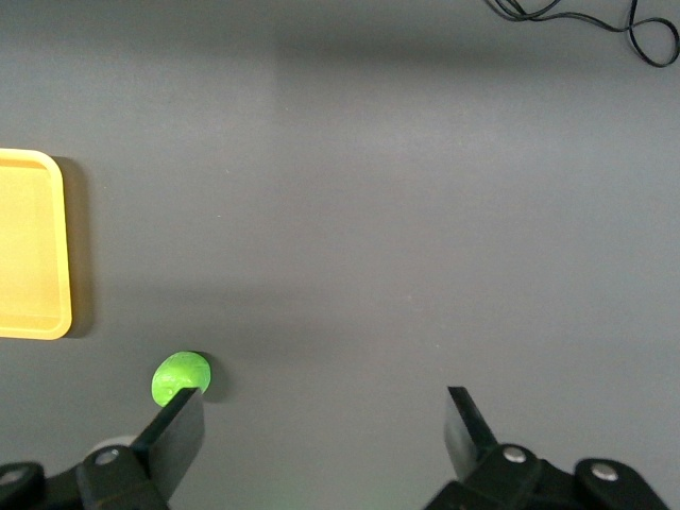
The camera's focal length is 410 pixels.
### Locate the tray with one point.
63,244

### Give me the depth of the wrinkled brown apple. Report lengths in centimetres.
I can't spot any wrinkled brown apple.

